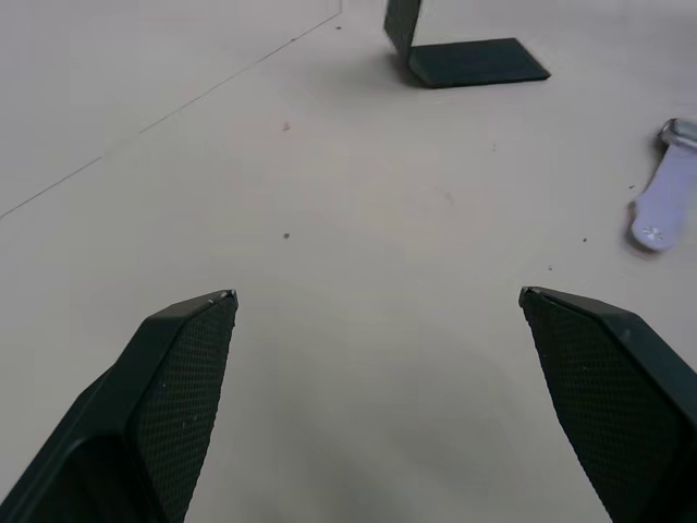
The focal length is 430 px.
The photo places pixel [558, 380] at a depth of 8.7 centimetres.
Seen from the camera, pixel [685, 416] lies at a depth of 5.6 centimetres.
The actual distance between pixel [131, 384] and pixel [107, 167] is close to 23.8 centimetres.
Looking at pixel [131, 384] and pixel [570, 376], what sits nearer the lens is pixel [131, 384].
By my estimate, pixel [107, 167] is 25.7 centimetres from the camera.
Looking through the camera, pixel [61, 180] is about 24.9 centimetres away.
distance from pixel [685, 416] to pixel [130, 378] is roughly 7.7 centimetres
